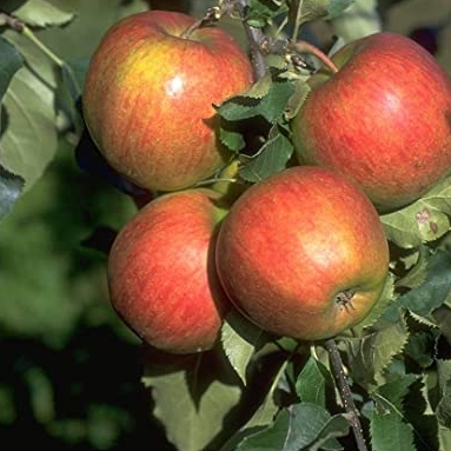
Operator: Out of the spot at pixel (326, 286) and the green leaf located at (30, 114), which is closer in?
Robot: The spot at pixel (326, 286)
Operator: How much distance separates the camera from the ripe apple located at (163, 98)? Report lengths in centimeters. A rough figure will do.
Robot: 70 centimeters
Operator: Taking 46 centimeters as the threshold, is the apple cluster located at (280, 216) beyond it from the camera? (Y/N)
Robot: Y
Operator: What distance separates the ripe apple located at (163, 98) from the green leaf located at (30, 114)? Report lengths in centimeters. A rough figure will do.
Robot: 19 centimeters
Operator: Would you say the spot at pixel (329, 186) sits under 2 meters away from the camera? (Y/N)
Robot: Y
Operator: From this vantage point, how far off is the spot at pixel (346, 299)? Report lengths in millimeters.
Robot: 673 millimeters
